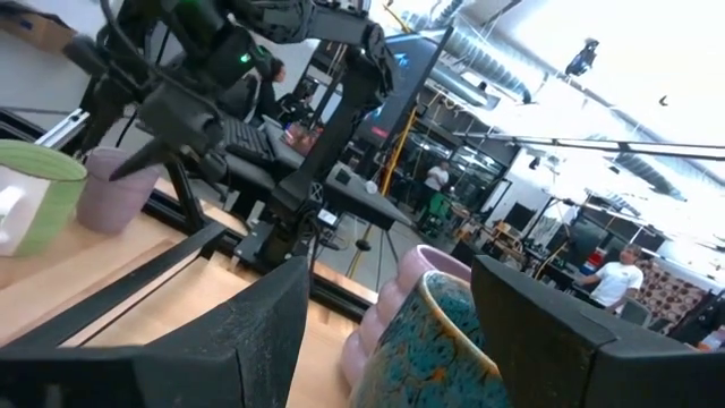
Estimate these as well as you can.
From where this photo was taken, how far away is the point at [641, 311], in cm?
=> approximately 280.6cm
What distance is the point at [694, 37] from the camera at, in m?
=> approximately 2.949m
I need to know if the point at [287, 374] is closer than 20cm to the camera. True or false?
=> true
